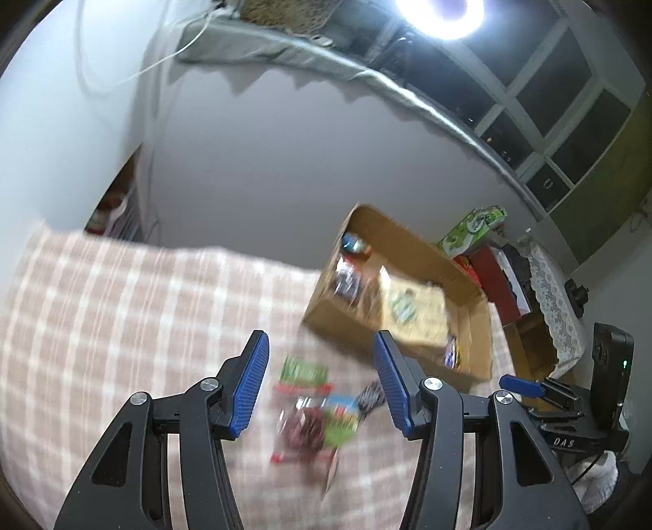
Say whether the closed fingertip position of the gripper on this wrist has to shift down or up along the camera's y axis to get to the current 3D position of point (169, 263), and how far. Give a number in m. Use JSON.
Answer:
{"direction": "up", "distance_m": 0.043}

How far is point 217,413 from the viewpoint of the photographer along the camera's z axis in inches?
2.52

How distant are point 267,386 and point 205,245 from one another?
756mm

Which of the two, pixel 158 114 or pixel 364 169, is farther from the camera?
pixel 364 169

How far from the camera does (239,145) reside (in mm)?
549

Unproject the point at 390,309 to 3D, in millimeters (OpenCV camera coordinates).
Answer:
(75, 42, 265)

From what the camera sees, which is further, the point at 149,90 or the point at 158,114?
the point at 158,114

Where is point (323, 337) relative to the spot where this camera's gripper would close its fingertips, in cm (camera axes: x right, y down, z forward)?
(0.3, 3.6, 13.2)

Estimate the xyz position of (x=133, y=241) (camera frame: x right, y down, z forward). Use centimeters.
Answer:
(-61.9, -9.8, 65.4)

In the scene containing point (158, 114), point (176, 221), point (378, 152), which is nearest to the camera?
point (158, 114)

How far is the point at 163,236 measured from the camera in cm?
76.5

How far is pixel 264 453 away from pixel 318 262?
85.0 cm

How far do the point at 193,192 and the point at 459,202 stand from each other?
0.884m

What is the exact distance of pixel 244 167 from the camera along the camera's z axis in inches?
23.86

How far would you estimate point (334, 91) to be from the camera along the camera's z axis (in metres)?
0.461

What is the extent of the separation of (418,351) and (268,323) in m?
0.152

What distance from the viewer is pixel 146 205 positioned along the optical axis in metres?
0.636

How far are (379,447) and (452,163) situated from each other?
2.478 feet

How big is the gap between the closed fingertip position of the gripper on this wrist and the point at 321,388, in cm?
12.7

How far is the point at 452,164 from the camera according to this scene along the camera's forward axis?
647mm

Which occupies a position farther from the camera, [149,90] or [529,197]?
[529,197]

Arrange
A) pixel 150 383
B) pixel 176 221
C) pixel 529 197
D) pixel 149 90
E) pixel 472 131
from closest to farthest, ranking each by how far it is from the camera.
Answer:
pixel 150 383, pixel 149 90, pixel 176 221, pixel 529 197, pixel 472 131

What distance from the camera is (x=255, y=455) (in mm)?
168

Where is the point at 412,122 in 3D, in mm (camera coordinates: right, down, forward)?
(236, -384, 535)

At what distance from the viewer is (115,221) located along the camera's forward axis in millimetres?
469

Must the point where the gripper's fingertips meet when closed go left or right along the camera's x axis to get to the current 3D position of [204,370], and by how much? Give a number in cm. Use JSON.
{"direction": "left", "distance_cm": 10.3}

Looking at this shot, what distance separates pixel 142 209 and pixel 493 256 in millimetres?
1223
